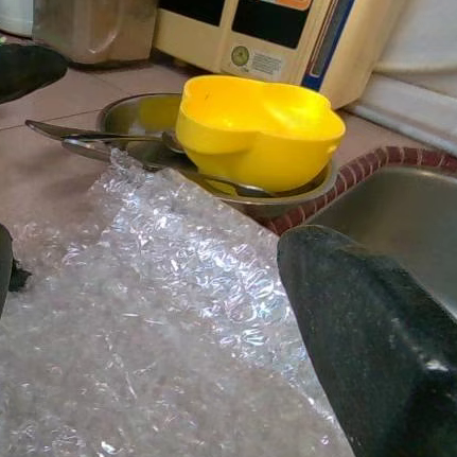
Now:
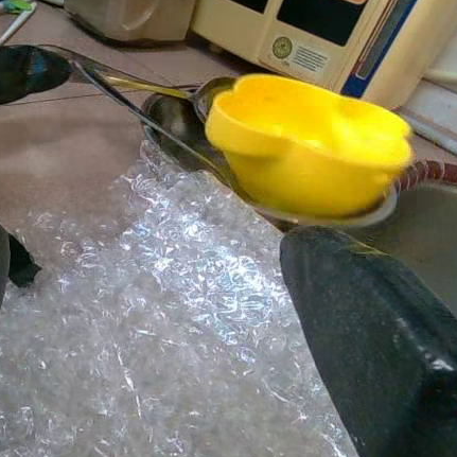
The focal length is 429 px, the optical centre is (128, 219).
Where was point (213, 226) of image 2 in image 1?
[181, 216]
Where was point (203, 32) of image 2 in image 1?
[165, 49]
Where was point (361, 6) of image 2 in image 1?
[305, 12]
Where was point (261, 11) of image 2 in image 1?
[216, 24]
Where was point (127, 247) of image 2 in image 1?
[107, 244]
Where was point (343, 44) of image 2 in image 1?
[294, 47]
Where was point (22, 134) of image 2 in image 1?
[3, 157]
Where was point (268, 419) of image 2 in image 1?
[244, 376]
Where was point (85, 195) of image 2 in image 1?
[66, 207]
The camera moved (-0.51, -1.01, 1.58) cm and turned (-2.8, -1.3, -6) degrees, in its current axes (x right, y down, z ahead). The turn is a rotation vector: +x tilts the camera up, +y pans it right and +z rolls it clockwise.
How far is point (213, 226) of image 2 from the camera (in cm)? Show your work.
In image 1: (181, 216)
Lens distortion: small
Corrected for the turn = (181, 216) rotated by (2.8, 1.3, 6) degrees = (192, 201)
Disparity in y = 201 - 226 = -25 px
Pixels from centre = 201 - 219 = -18 px
Depth = (focal length * move down - pixels from centre * move ahead) / disparity = (429 * (-1.01) - (-18) * 1.58) / (-25) = (-433.29 - (-28.44)) / (-25) = -404.85 / (-25) = 16.2 cm
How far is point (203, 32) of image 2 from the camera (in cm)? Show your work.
In image 1: (165, 49)
Lens distortion: small
Corrected for the turn = (165, 49) rotated by (2.8, 1.3, 6) degrees = (195, 29)
Disparity in x = 195 - 203 = -8 px, too small to triangulate
Estimated depth ≈ 46.1 cm
